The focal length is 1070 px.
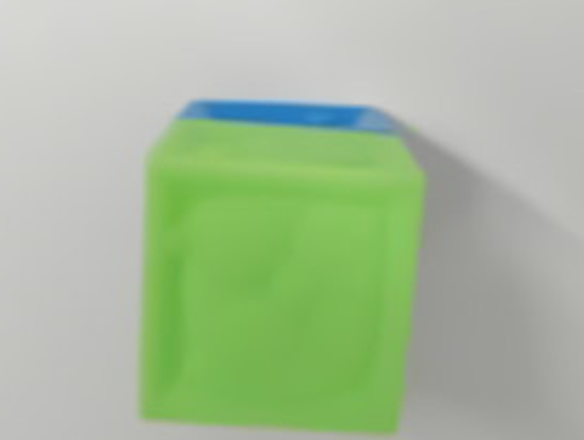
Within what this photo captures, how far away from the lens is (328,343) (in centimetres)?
21.1

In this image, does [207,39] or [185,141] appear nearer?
[185,141]

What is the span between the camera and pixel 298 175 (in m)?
0.20

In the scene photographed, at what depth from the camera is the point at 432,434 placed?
0.33 m

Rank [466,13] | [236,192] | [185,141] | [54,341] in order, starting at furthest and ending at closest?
1. [54,341]
2. [466,13]
3. [185,141]
4. [236,192]

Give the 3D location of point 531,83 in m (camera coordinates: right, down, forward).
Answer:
(0.067, -0.038, 0.306)

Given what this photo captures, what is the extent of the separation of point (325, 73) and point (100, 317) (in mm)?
98

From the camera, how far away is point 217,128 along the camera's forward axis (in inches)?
9.71

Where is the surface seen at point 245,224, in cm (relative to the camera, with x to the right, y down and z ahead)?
(-0.9, 0.1, 20.6)

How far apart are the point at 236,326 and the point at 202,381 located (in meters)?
0.01

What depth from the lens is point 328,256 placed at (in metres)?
0.21

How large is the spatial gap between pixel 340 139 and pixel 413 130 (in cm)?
7.2

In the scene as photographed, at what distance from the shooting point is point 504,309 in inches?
12.56

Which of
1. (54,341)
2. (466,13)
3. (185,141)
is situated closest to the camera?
(185,141)

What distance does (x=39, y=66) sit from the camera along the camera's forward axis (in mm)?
306

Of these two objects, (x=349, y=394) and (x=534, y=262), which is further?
(x=534, y=262)

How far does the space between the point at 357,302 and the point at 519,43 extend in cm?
12.5

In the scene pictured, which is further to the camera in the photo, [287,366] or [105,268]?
[105,268]

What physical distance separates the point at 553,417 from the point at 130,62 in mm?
164

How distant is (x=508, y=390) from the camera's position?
12.75 inches

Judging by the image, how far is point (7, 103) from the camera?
30.8 centimetres

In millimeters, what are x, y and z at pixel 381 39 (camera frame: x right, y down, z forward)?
(25, -50, 303)

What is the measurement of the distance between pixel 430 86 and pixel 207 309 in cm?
12.4
